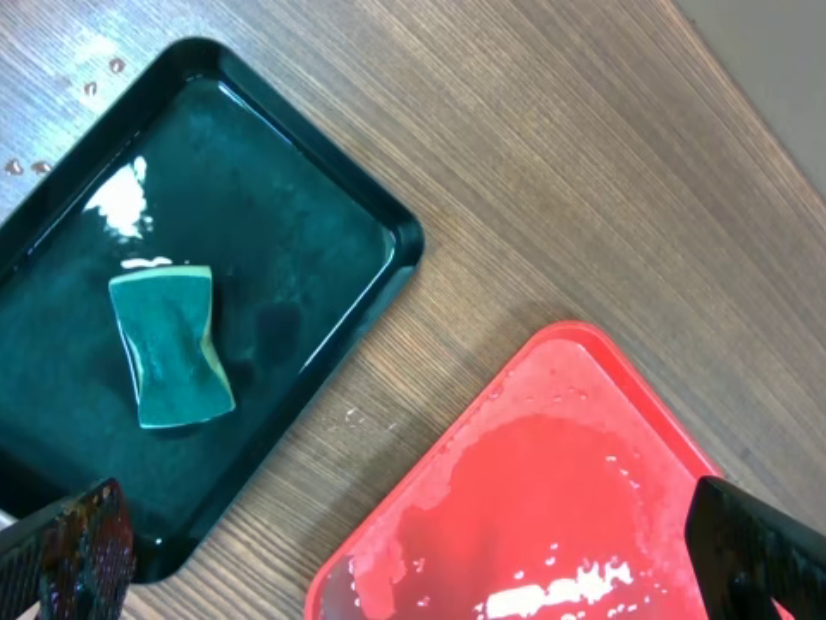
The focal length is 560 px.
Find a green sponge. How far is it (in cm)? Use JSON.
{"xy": [159, 295], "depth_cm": 31.3}
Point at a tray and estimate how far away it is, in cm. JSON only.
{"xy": [200, 181], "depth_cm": 34.6}
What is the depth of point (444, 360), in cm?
40.0
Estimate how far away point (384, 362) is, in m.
0.387
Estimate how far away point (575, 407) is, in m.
0.429
